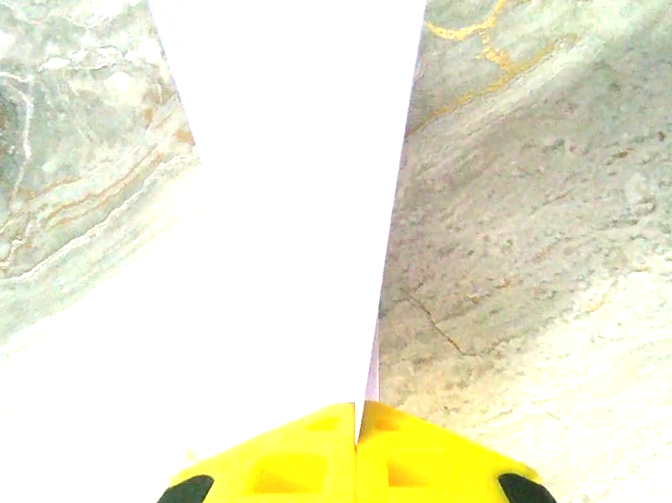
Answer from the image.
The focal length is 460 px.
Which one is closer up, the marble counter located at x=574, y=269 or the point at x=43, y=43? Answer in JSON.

{"estimate": "marble counter located at x=574, y=269"}

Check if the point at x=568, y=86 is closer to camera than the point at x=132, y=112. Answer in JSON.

{"estimate": true}

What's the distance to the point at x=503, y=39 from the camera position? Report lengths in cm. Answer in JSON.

{"estimate_cm": 11.1}

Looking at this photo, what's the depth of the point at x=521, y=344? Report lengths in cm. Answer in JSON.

{"estimate_cm": 10.5}

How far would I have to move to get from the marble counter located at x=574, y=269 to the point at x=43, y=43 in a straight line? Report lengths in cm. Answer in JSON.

{"estimate_cm": 16.4}

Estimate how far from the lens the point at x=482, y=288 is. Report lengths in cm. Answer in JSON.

{"estimate_cm": 10.8}

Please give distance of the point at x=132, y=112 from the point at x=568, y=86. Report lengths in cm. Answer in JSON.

{"estimate_cm": 11.7}

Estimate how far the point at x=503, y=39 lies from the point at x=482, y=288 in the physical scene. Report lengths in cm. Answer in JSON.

{"estimate_cm": 6.1}

